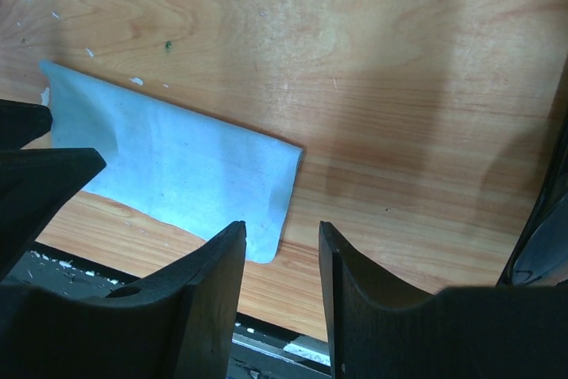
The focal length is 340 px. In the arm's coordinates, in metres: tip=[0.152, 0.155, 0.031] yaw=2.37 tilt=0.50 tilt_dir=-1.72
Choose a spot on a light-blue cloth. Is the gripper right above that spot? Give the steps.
Light-blue cloth: at (202, 172)
Where the gripper would land: (294, 209)
Gap right in the image ≈ -0.048 m
Gap up in the image ≈ 0.013 m
Image right, in the arm's axes = (cos(yaw), sin(yaw)) = (cos(2.37), sin(2.37)) = (-0.717, 0.697)
Image up, in the arm's axes = (-sin(yaw), cos(yaw)) = (-0.697, -0.717)
Move = gap right * image right + gap up * image up = -0.048 * (-0.717, 0.697) + 0.013 * (-0.697, -0.717) = (0.025, -0.043) m
Target = tip + move = (0.152, 0.155) + (0.025, -0.043) = (0.177, 0.112) m
Length of the move = sqrt(0.025^2 + (-0.043)^2) = 0.050 m
Lined up (within 0.02 m)? 0.050 >= 0.02, so no
